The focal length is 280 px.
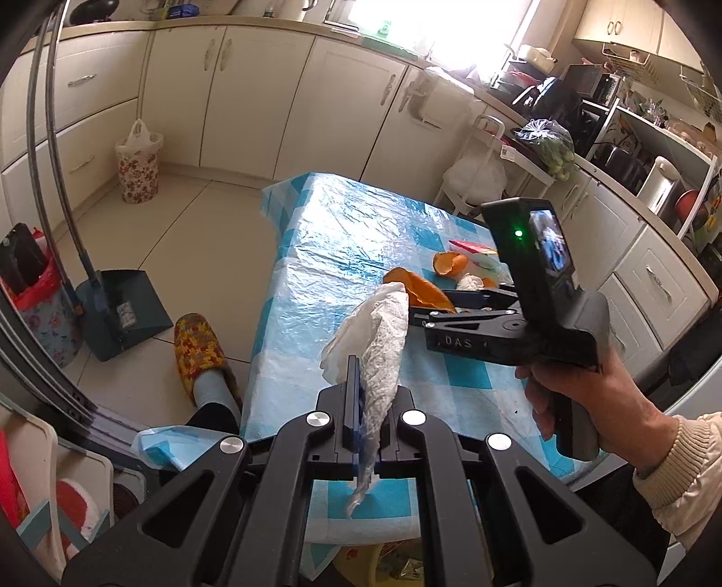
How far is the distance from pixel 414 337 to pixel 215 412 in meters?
0.346

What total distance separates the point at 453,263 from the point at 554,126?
93.2 cm

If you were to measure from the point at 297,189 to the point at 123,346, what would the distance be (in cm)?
54.8

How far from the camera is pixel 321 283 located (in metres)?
0.263

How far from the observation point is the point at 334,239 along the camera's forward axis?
0.323 metres

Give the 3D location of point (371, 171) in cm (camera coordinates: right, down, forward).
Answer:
(5.5, -51.6, 110.3)

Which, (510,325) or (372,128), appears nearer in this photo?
(510,325)

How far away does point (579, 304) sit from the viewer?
132mm

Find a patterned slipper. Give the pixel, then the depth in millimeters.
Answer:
[198,347], 477 millimeters

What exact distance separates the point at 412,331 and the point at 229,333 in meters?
0.565

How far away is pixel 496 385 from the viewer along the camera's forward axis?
0.820ft

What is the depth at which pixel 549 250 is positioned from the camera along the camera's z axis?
0.421 feet

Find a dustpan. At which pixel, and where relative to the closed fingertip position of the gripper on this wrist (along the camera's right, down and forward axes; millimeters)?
(122, 311), offset (-619, 14, 399)

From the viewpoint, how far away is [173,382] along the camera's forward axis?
19.83 inches

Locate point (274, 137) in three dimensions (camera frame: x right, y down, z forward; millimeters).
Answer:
(-345, -638, 975)

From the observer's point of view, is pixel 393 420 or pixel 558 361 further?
pixel 558 361

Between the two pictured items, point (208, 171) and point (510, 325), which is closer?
point (510, 325)

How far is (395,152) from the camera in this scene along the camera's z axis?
1.031 metres

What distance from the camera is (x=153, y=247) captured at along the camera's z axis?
738 mm
